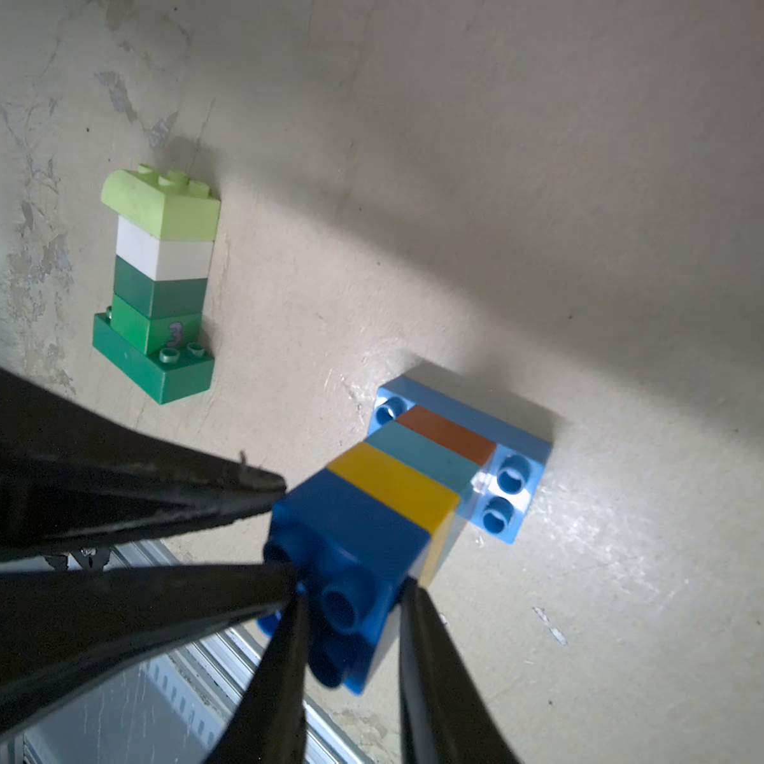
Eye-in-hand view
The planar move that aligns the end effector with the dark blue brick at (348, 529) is 0.2 centimeters left and 2.0 centimeters up.
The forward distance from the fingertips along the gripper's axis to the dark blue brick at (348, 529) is 0.6 centimeters.
